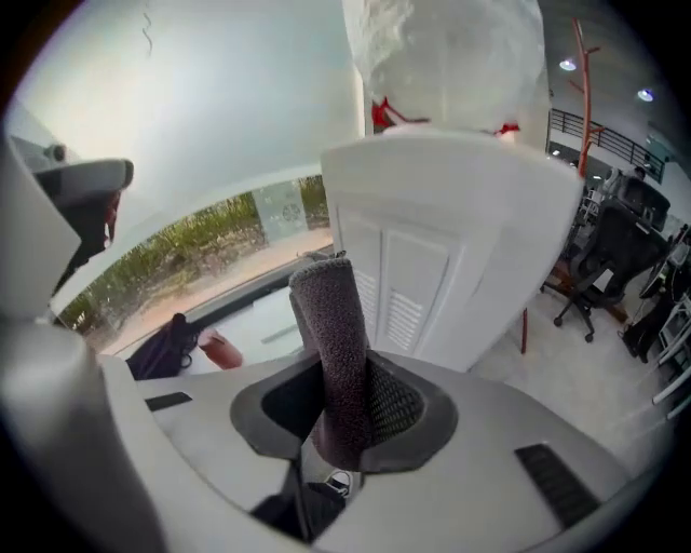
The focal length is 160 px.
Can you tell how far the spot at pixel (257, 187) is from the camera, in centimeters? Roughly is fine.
approx. 50 centimeters
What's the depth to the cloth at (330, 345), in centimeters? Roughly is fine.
approx. 9 centimeters
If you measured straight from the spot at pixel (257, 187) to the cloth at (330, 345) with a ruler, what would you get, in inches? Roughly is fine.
approx. 24 inches
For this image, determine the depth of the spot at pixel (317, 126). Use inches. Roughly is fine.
approx. 20 inches
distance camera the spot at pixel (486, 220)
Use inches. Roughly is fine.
approx. 4 inches
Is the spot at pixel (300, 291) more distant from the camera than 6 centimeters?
yes
